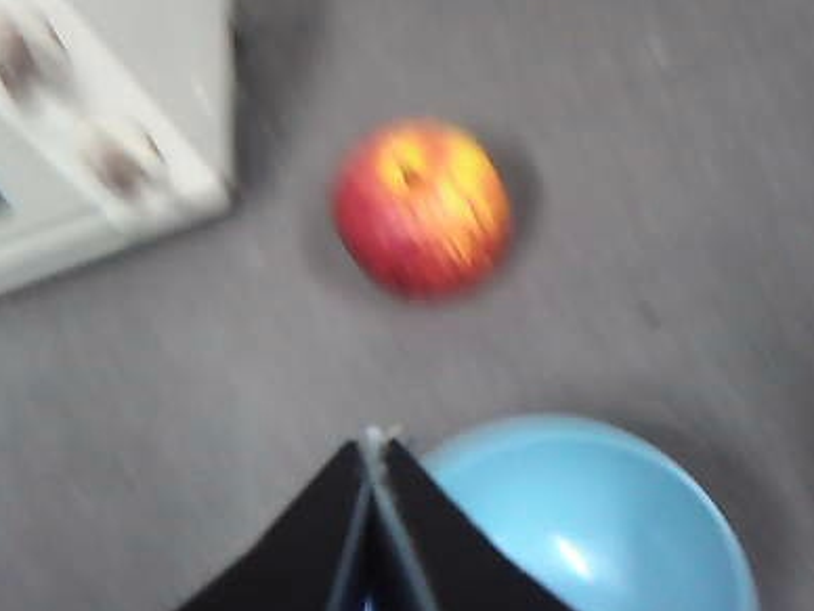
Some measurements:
Tell me the distance from the viewpoint to the plain blue bowl at x=601, y=532. (Unit: inches)
13.0

Is the plain blue bowl at x=601, y=532 further left than the gripper is? (Y/N)
N

vertical distance from gripper axis to the plain blue bowl at x=601, y=532 (end-effector frame)? (Unit: inches) Count down as positive.
5.1

